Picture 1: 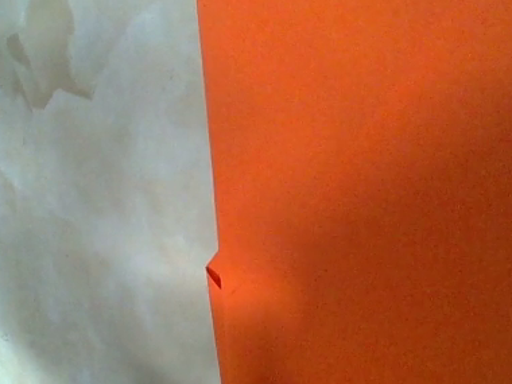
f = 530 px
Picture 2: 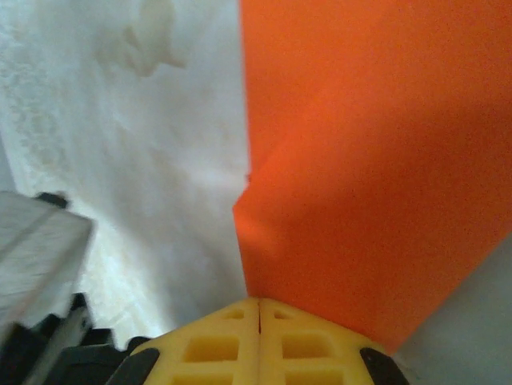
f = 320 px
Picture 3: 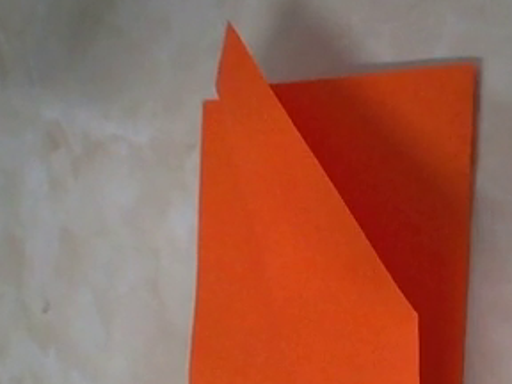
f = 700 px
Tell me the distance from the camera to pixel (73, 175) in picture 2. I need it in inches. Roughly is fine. 10 in.
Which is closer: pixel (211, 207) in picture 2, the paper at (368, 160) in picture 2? The paper at (368, 160) in picture 2.
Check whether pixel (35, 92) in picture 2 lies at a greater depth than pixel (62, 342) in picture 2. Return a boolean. True
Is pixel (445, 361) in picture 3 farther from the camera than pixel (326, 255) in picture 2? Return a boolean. True
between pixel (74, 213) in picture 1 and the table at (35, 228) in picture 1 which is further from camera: The table at (35, 228) in picture 1.
